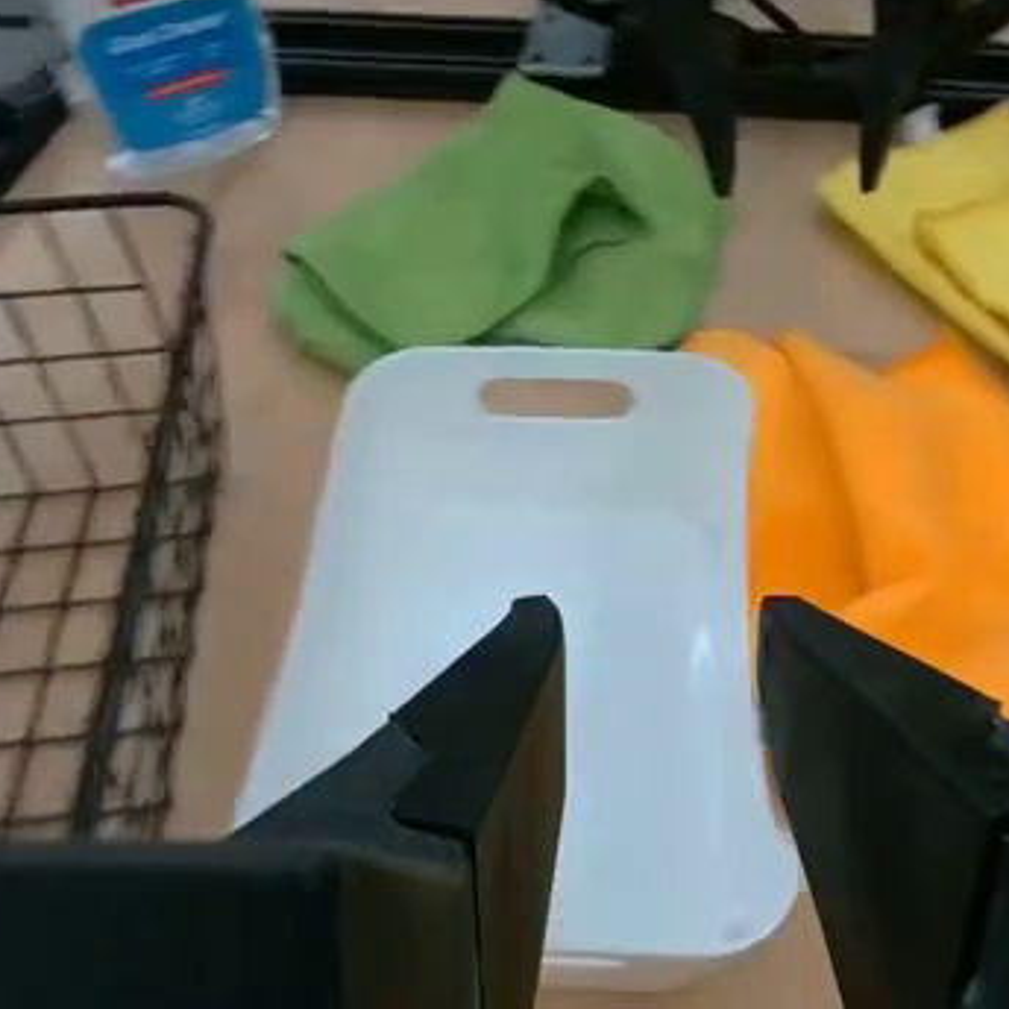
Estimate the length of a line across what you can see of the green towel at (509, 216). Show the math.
Actual span ≈ 21.9 cm
Edges: (303, 232), (718, 201)
Apparent span = sqrt((718 - 303)^2 + (232 - 201)^2) = 416 px
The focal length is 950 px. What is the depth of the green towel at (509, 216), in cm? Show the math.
Distance from the camera = focal length * actual span / apparent span = 950 * 21.9 / 416 = 50.0 cm
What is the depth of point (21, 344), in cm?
46.6
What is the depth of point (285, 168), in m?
0.56
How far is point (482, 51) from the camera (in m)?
0.61
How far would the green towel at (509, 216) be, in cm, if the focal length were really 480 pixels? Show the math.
Distance from the camera = focal length * actual span / apparent span = 480 * 21.9 / 416 = 25.3 cm
